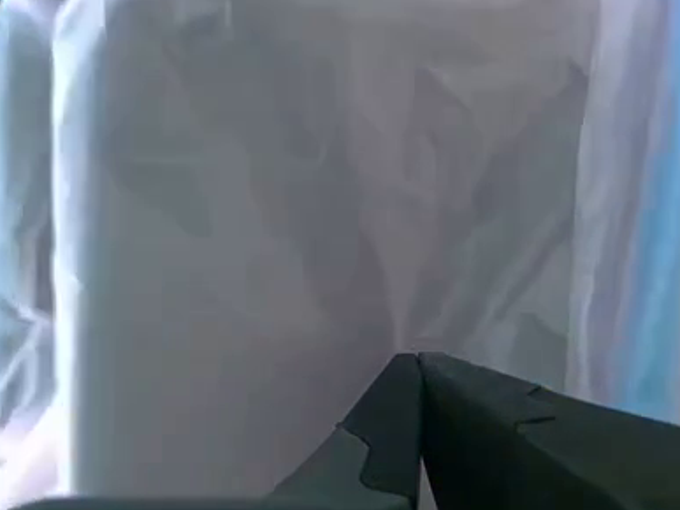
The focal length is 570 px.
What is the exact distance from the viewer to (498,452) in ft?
0.219

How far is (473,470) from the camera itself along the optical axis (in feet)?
0.203

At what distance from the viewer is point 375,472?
62mm

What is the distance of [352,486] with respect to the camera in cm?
5.8

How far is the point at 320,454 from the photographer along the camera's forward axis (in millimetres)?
67

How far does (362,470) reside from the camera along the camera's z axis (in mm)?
62
